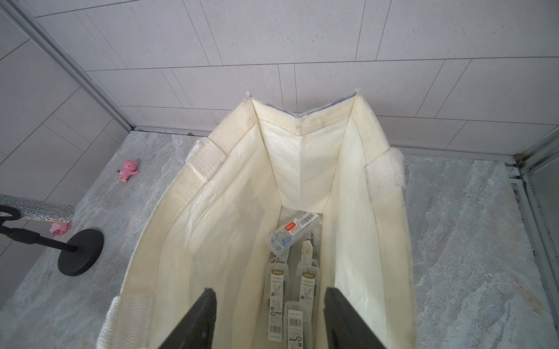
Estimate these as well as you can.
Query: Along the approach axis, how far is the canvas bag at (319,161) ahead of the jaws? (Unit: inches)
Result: 8.4 inches
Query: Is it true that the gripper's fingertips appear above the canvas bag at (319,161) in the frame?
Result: no
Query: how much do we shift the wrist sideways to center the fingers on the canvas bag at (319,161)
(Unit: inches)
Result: right 2.7 inches
